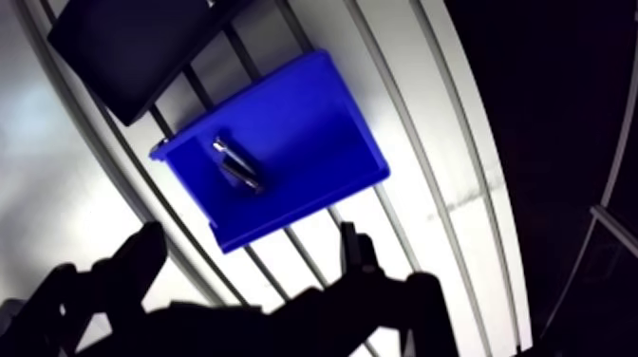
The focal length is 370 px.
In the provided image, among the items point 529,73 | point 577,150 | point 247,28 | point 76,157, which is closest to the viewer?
point 247,28

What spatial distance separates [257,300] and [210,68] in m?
0.263

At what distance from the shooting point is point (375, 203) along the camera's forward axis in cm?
35.2

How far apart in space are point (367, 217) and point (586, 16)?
140.0 cm

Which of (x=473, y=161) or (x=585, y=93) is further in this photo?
(x=585, y=93)

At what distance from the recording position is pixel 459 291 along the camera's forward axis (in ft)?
1.330

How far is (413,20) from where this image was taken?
0.900 ft

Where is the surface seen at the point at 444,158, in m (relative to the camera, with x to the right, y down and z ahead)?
(0.123, -0.029, 0.330)

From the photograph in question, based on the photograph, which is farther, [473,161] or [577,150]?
[577,150]

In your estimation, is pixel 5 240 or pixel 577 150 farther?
pixel 577 150

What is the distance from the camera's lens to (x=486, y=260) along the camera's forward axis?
0.385 m

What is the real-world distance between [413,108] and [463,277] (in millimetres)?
220

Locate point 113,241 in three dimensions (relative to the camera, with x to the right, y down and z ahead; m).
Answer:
(-0.227, 0.060, 0.361)

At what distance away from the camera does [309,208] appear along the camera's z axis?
0.274 metres

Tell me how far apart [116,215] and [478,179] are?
0.378 meters

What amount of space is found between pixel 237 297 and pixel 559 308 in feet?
7.098

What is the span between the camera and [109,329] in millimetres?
432

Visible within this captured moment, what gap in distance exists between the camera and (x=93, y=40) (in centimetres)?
27.0

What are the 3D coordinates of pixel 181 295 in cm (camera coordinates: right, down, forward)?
(-15.7, 12.7, 39.6)

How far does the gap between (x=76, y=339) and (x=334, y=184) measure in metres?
0.210

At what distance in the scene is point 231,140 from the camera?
1.056 feet

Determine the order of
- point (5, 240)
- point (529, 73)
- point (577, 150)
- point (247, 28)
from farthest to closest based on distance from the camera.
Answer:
point (577, 150) > point (529, 73) > point (5, 240) > point (247, 28)

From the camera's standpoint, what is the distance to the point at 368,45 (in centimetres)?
29.1
